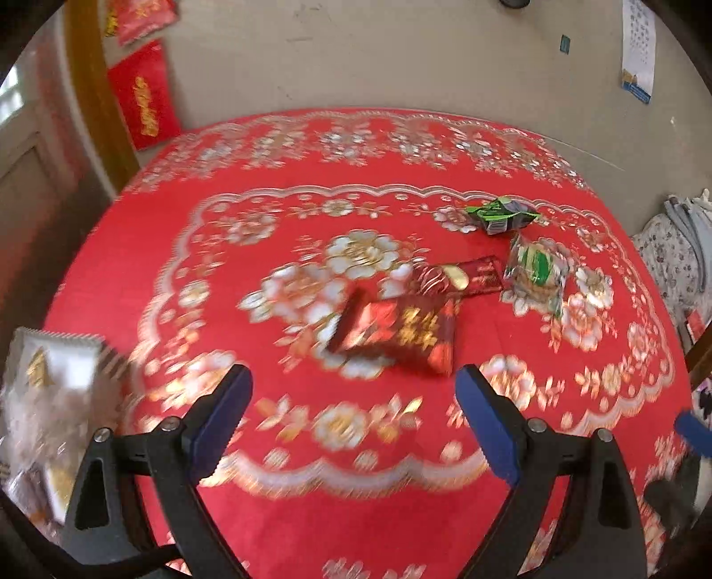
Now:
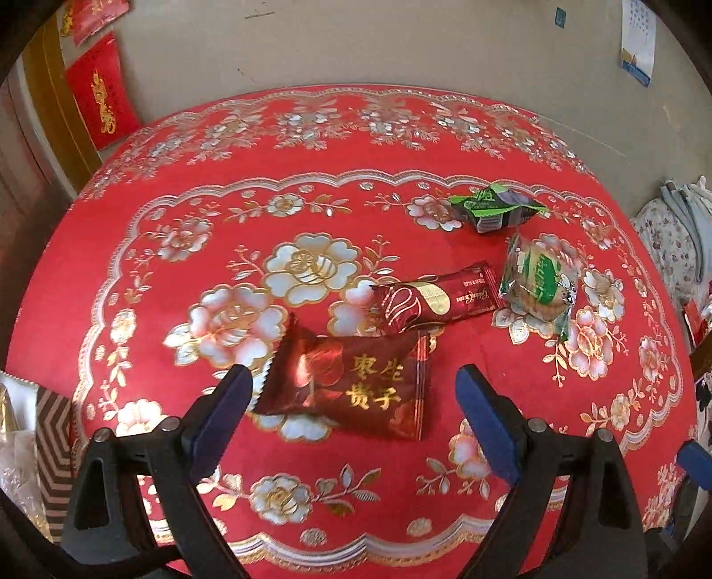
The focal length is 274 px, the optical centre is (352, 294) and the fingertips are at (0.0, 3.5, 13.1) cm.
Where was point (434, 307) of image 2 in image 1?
[456, 283]
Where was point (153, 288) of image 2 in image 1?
[225, 264]
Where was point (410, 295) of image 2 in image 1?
[439, 274]
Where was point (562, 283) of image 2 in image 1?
[553, 270]
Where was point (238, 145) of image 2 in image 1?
[288, 157]
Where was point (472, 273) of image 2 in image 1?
[484, 262]
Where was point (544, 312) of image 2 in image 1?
[540, 293]
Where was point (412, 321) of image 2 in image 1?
[441, 292]
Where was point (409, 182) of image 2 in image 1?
[434, 195]
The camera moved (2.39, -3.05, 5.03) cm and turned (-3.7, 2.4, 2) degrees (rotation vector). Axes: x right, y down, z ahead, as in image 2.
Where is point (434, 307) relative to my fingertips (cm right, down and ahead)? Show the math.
Same point in image 1: (456, 283)
Lens distortion: small
Corrected for the turn = (456, 283) rotated by (3.7, -2.4, -2) degrees = (443, 262)
Shift in y = 262 - 307 = -45 px
Pixels from centre = 262 - 294 = -32 px
Depth = (focal length * move down - pixels from centre * move ahead) / shift = (274 * (-3.05) - (-32) * 5.03) / (-45) = (-835.7 - (-160.96)) / (-45) = -674.74 / (-45) = 15.0 cm
Right of the camera = (x - centre x) * depth / focal length = (434 - 352) * 15.0 / 274 = 4.5 cm
Down from the camera = (y - centre y) * depth / focal length = (307 - 294) * 15.0 / 274 = 0.7 cm
From the fingertips = (right, down, depth) - fingertips = (4.5, 0.7, 15.0) - (0.0, 3.5, 13.1) = (4.5, -2.8, 1.9) cm
Would the fingertips close on that exact spot? no
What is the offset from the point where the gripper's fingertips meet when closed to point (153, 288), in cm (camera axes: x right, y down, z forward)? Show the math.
Same point in image 1: (225, 264)
Lens distortion: too large to triangulate
Estimated depth ≈ 15.9 cm
Right of the camera ≈ -14.3 cm
Down from the camera ≈ -0.4 cm
From the fingertips = (right, down, depth) - fingertips = (-14.3, -0.4, 15.9) - (0.0, 3.5, 13.1) = (-14.3, -3.9, 2.8) cm
Would the fingertips close on that exact spot? no
